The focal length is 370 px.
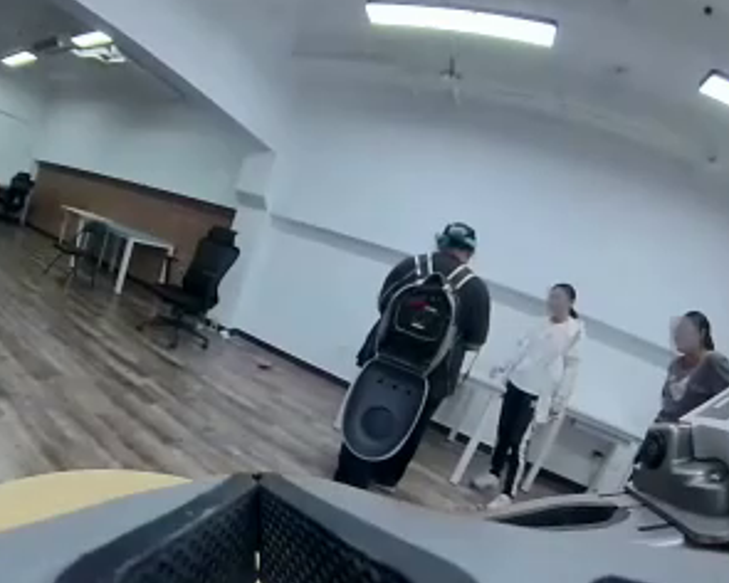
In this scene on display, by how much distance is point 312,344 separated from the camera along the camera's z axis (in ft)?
12.79

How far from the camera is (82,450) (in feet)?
4.02

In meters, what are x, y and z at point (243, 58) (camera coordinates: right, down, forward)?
(-1.009, -2.194, 3.003)

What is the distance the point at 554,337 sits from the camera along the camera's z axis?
2670 millimetres

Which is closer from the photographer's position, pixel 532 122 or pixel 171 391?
pixel 171 391

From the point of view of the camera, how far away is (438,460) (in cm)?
292.9

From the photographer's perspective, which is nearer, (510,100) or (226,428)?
(226,428)

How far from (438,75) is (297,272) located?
2.45 m

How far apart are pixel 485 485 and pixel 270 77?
4.18 metres

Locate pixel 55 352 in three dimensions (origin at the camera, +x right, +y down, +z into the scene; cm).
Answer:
(-195.5, 41.0, 184.5)

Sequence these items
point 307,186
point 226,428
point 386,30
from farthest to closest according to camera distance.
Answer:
point 307,186
point 386,30
point 226,428

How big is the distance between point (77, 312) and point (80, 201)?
329.4 centimetres

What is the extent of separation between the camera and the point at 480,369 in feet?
11.55

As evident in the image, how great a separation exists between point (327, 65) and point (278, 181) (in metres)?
1.39

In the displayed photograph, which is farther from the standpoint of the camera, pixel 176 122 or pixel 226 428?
pixel 176 122

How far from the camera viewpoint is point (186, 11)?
87.44 inches

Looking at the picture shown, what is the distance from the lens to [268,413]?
8.209 feet

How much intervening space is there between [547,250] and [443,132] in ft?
4.89

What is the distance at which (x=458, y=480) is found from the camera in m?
2.63

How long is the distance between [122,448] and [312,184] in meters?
3.23

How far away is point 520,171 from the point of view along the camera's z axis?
3.52 m

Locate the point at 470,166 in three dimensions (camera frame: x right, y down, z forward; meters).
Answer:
(1.053, -1.185, 3.616)

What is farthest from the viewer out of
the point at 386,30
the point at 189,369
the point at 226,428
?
the point at 386,30
